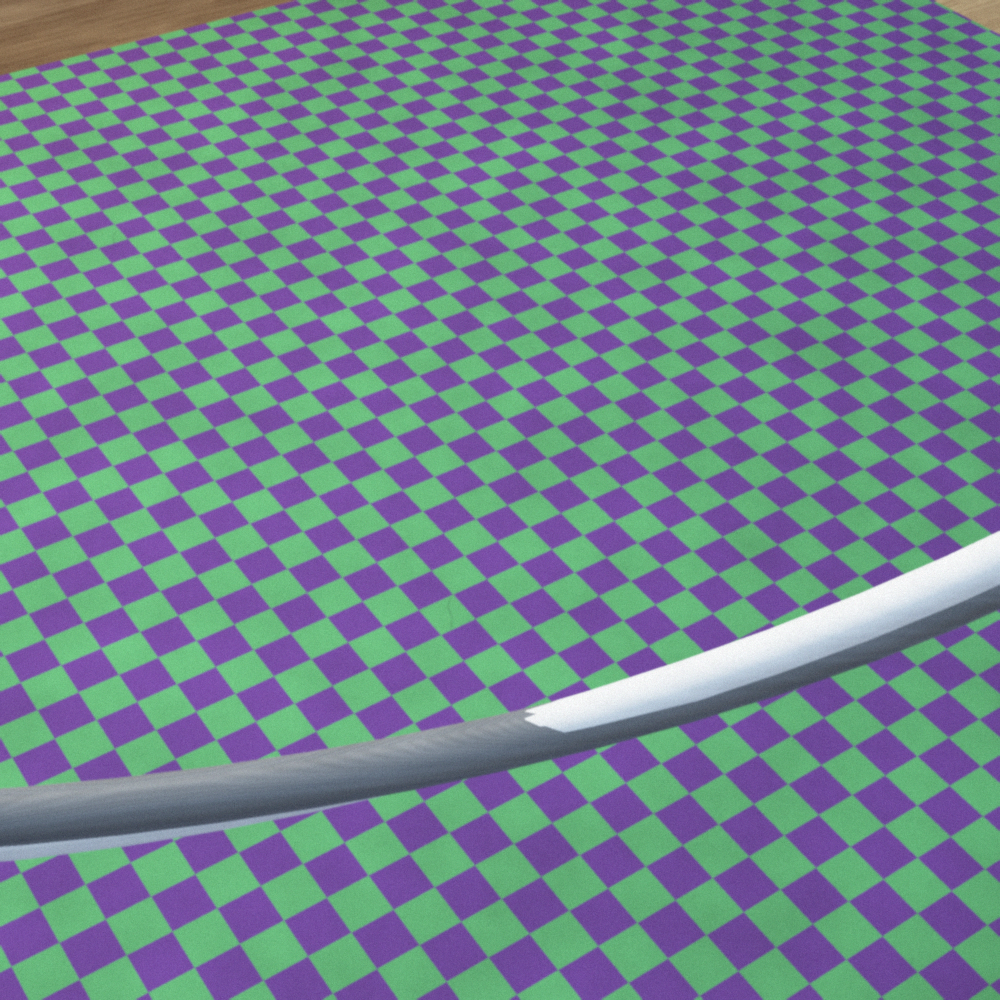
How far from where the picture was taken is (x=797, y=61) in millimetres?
1116

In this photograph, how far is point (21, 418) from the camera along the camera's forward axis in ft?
2.648

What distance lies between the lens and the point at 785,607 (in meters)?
0.722

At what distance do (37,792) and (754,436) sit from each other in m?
0.521

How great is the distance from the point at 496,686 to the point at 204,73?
572 mm

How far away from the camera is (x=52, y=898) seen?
0.600 metres

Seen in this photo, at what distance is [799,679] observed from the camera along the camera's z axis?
1.180ft

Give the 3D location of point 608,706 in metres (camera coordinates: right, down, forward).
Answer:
(0.024, 0.046, 0.360)

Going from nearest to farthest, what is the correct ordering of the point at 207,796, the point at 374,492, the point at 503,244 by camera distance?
the point at 207,796
the point at 374,492
the point at 503,244

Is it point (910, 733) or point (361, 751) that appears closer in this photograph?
point (361, 751)

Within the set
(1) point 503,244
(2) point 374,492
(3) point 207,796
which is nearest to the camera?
(3) point 207,796

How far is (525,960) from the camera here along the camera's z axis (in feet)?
1.920

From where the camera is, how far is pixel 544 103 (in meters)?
1.063

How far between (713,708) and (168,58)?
2.804 ft

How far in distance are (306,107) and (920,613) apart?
0.780 metres

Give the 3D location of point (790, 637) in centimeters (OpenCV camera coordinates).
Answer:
(6.4, 3.0, 35.7)

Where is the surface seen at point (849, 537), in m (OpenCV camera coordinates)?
(0.162, 0.017, 0.757)

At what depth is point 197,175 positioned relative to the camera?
0.984 meters

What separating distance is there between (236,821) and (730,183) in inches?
28.10

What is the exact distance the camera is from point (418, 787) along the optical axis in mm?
362

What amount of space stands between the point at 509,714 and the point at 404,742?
0.079ft

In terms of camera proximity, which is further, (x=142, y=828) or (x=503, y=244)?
(x=503, y=244)
